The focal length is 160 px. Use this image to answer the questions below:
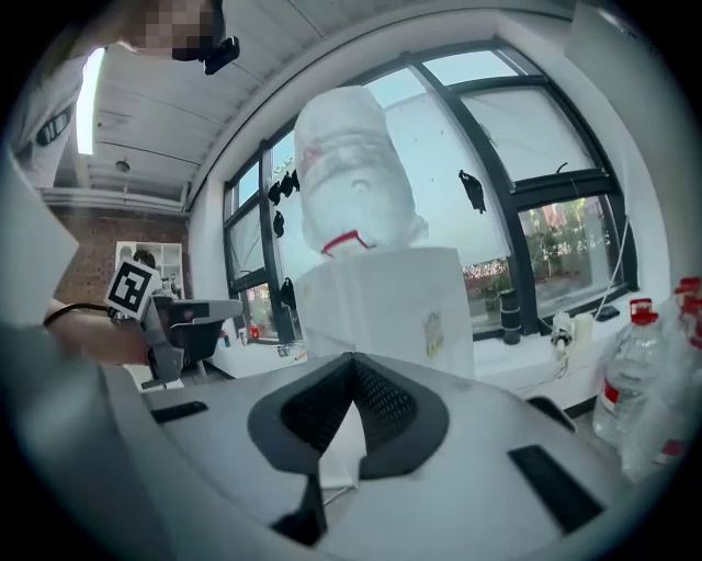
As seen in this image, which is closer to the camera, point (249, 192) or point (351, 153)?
point (351, 153)

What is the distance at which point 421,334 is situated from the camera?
8.56 inches

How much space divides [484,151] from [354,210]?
0.955 metres

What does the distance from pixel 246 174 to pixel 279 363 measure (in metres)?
2.386

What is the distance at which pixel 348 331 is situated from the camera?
18.9cm

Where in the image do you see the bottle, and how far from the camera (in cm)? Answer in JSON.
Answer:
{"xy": [351, 174], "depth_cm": 26.8}

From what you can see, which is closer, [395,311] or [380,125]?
[395,311]

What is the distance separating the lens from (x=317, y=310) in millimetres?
267

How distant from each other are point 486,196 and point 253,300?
2295mm

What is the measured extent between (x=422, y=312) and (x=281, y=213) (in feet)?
5.085

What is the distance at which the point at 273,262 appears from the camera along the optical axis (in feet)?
4.713

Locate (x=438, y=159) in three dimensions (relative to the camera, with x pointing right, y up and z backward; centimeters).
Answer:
(51.3, 70.0, -80.8)

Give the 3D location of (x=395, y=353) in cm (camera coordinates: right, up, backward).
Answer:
(5.3, -9.5, -18.9)

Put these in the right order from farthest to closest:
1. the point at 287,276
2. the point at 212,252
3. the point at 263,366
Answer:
1. the point at 212,252
2. the point at 287,276
3. the point at 263,366

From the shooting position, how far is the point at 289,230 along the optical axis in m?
1.381

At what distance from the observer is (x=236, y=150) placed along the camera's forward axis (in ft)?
4.941

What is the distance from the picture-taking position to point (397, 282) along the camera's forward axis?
205 millimetres

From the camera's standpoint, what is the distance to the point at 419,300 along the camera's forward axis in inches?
8.81
